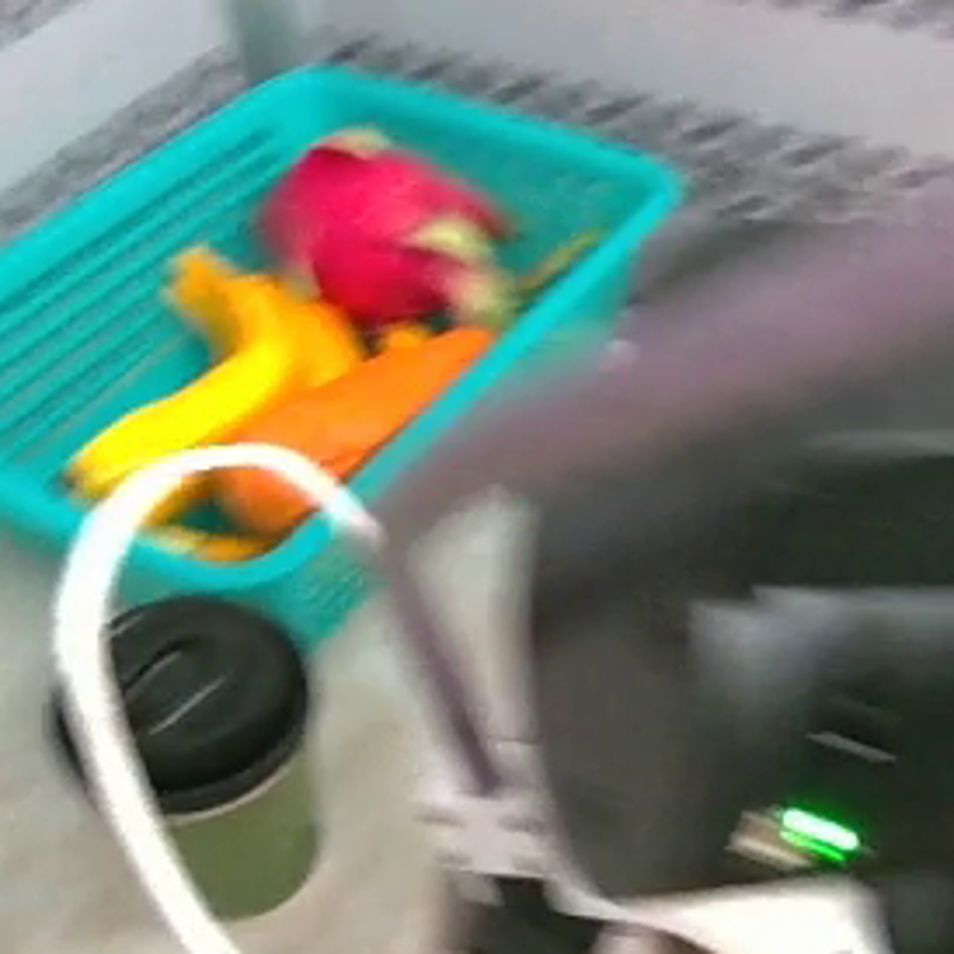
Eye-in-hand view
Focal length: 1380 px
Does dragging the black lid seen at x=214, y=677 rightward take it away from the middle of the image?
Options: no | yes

no

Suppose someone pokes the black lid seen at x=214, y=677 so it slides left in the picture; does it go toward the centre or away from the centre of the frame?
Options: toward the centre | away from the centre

away from the centre

